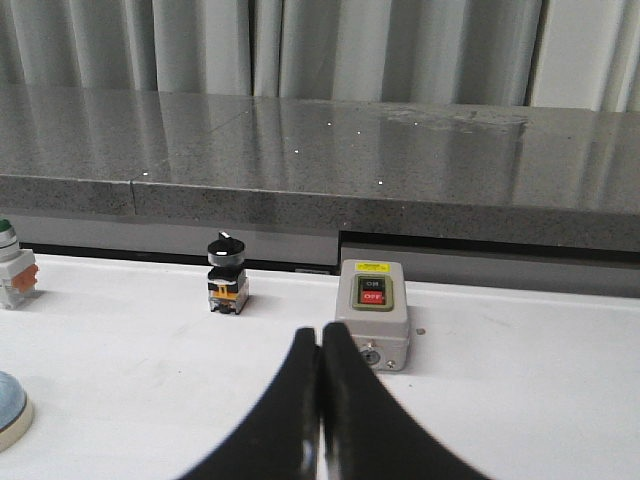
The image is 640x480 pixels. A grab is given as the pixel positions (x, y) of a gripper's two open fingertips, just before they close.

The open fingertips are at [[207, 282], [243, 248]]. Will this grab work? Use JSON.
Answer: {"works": true}

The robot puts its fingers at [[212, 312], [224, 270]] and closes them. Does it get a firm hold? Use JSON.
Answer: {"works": false, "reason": "finger_hits_object"}

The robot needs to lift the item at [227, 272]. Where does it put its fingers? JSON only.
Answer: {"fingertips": [[196, 266], [256, 262]]}

